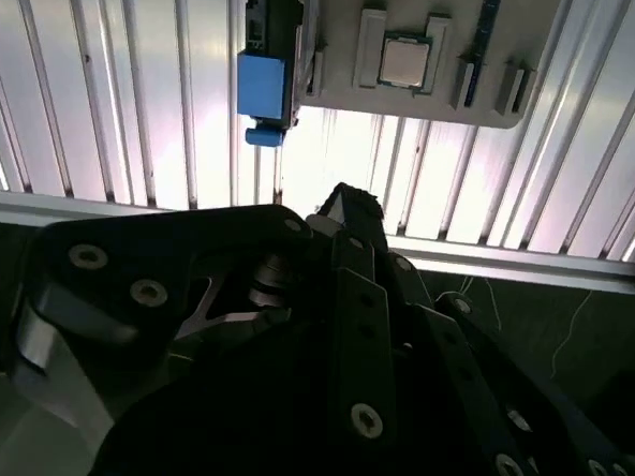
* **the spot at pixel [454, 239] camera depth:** 40.9 cm
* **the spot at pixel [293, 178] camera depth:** 38.7 cm
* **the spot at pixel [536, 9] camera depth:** 29.5 cm
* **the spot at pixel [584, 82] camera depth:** 32.6 cm
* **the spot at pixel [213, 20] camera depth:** 32.2 cm
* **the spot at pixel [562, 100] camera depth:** 33.3 cm
